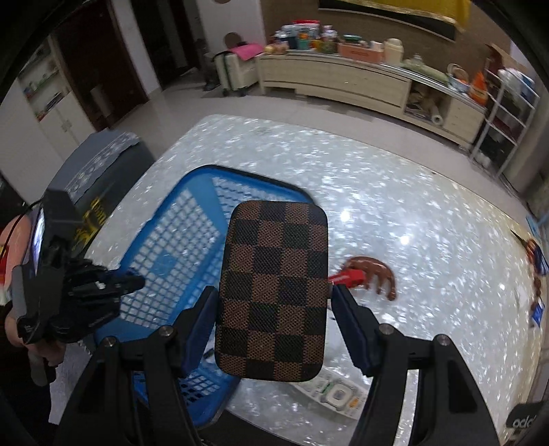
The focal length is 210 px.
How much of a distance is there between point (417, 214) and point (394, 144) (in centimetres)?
103.8

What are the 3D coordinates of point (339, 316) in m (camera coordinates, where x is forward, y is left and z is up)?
(0.101, -0.033, -0.042)

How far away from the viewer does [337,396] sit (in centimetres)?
20.1

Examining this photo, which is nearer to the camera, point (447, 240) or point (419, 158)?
point (447, 240)

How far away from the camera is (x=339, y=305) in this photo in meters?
0.102

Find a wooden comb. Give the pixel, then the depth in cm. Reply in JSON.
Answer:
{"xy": [377, 272], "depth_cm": 26.8}

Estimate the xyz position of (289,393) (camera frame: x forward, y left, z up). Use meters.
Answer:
(0.211, -0.017, -0.200)

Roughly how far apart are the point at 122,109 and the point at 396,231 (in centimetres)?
374.7

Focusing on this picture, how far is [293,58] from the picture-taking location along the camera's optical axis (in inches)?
44.16

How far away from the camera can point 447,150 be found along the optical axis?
1022 mm

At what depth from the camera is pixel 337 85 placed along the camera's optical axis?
1.188m

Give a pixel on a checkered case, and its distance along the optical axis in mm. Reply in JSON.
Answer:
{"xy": [275, 288], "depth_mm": 115}

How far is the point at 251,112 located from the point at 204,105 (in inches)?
23.46

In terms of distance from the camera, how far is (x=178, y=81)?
7.740ft

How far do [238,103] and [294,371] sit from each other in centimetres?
185.9

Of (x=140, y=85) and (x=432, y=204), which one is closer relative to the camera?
(x=432, y=204)

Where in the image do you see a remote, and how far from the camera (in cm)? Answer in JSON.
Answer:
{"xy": [338, 395], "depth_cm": 20.2}

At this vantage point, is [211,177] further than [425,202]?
No

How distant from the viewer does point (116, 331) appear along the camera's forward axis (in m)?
0.179

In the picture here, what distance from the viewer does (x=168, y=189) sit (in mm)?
405
